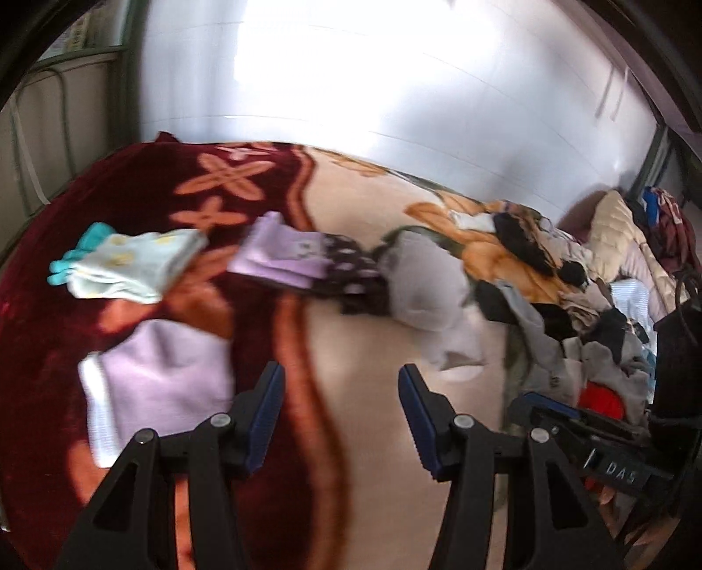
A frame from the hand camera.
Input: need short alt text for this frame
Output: Gripper above small garments on a patterned blanket
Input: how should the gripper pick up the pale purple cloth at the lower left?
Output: Pinch a raised fold gently and lift slowly so it doesn't drag the blanket along.
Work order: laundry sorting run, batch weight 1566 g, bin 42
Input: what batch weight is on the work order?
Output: 1566 g
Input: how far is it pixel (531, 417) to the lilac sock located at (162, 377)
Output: 9.7 inches
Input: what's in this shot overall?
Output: A two-jawed gripper is over a patterned blanket with several small soft cloth items laid out and a messy pile of clothing to the right.
